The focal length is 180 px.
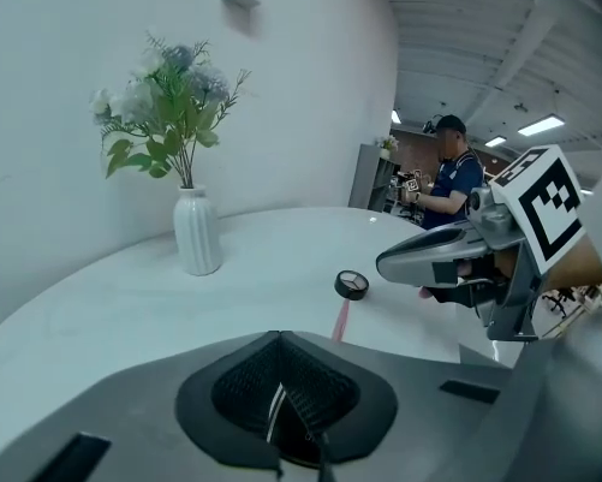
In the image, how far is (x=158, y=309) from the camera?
0.173 meters

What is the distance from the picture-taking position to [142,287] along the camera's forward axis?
0.628ft

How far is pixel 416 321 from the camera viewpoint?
0.227m

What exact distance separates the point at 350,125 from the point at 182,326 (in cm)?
106.2

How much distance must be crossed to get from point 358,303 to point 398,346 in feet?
0.252

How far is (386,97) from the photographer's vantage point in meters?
1.261

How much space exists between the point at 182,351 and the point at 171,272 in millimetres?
136

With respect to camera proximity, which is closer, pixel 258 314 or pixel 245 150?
pixel 258 314

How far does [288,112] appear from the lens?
0.488 metres

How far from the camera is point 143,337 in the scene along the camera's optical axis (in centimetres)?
13.8

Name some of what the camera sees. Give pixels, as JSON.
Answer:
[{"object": "person", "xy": [447, 183]}]

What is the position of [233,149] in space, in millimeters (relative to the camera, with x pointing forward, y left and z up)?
(389, 156, 221)

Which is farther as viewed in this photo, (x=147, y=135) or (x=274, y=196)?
(x=274, y=196)

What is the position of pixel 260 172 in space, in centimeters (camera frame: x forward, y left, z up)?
(48.7, 11.2, 19.5)

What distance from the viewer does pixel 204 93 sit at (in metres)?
0.180

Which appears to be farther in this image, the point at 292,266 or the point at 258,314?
the point at 292,266

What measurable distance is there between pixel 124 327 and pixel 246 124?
1.541 ft

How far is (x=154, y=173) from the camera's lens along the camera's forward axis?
18.3 centimetres
